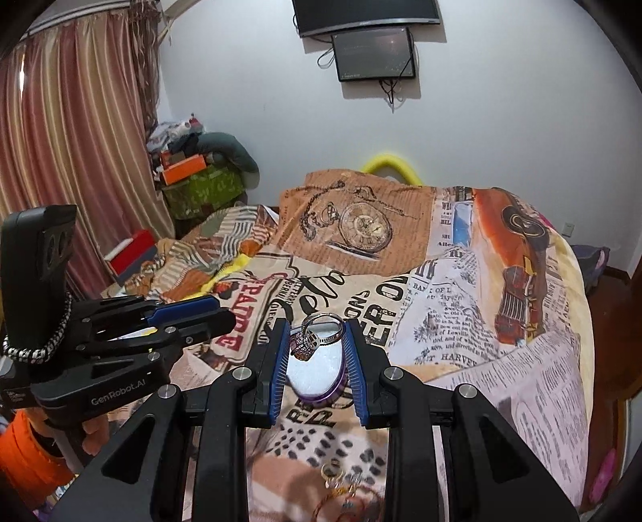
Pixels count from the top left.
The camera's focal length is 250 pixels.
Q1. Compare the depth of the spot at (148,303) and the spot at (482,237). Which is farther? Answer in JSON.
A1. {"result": "spot at (482,237)"}

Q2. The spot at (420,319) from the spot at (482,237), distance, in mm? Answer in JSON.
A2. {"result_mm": 359}

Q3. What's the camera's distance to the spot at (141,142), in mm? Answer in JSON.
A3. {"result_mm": 1307}

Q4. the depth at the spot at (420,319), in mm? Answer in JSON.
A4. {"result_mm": 308}

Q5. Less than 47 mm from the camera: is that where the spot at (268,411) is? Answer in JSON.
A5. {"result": false}

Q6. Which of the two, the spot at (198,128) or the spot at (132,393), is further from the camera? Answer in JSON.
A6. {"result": "spot at (198,128)"}

